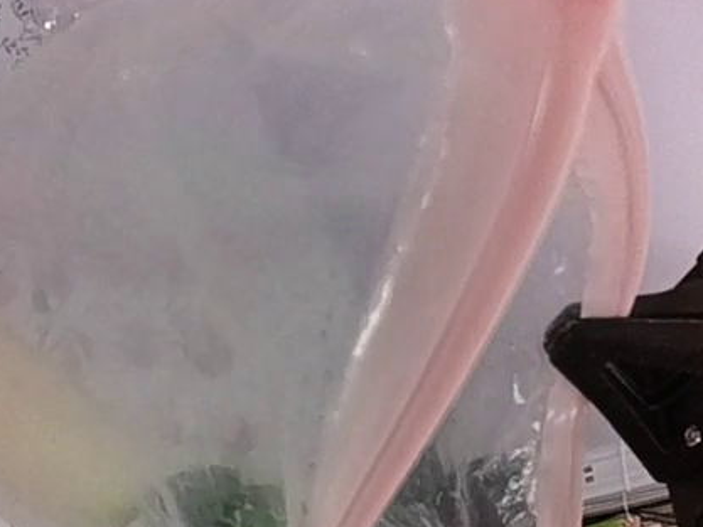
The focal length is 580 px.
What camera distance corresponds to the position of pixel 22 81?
36.4 centimetres

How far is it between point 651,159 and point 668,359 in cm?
53.1

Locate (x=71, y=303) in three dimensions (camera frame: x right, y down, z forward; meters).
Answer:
(-0.168, 0.023, 0.317)

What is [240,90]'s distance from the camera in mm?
433

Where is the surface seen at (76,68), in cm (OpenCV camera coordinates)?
(-21.3, -15.8, 40.1)

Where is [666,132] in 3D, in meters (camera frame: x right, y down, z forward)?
(0.353, -0.151, 0.570)

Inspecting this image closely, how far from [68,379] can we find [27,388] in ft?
0.083

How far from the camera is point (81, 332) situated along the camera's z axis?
1.032ft

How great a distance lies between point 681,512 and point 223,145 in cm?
36.0

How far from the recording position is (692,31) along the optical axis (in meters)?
0.520

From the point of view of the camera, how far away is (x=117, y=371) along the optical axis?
1.045 feet

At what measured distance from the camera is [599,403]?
15.7cm

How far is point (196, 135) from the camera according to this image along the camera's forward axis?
1.311ft

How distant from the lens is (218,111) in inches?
16.36

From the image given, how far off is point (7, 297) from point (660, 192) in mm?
639

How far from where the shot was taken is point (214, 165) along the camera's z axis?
39.3 centimetres
